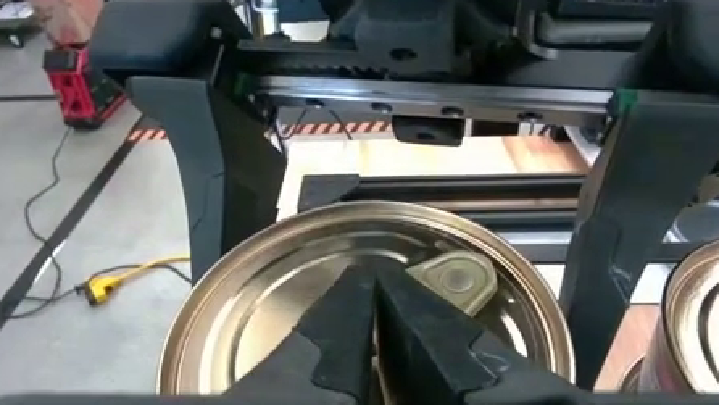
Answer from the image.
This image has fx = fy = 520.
Who's farther from the camera here, the spot at pixel x=202, y=241 or the spot at pixel x=516, y=194? spot at pixel x=516, y=194
please estimate depth for the spot at pixel x=231, y=241
Answer in centimetres. Leave out the unit. 13.8
What is the depth value of the spot at pixel x=218, y=52 (centimetres)? Leave out the unit. 13.7
